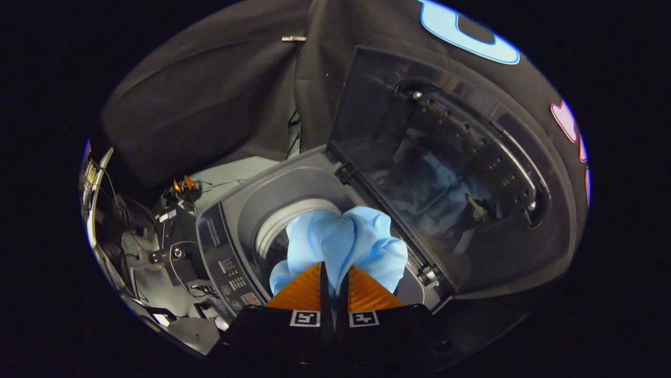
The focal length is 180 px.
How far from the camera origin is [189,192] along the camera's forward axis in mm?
859

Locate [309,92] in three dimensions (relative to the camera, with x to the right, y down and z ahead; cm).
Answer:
(-11.9, -51.1, 69.2)

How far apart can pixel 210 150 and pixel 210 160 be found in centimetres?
11.3

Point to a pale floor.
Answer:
(151, 273)

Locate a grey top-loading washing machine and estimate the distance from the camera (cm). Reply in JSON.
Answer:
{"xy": [242, 204], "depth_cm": 25.3}

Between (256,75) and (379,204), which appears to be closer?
(379,204)

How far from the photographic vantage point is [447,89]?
0.354 ft

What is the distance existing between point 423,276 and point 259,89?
93.4 cm

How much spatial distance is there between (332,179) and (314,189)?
0.044 metres

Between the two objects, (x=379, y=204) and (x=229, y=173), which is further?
(x=229, y=173)

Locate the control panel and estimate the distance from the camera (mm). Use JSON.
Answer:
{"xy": [226, 258], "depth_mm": 183}

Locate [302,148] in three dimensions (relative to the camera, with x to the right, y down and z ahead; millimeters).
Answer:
(-187, -266, 953)

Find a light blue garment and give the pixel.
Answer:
(344, 239)

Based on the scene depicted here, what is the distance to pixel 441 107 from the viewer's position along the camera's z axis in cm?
12.6

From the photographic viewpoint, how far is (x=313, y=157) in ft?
1.043

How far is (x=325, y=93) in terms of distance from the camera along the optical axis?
2.265 ft

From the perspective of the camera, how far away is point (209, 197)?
3.026 ft

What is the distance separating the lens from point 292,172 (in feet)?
0.984

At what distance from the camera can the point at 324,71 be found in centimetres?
59.7

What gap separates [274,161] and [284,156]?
8.1cm

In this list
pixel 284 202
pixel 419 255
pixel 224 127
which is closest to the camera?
pixel 419 255
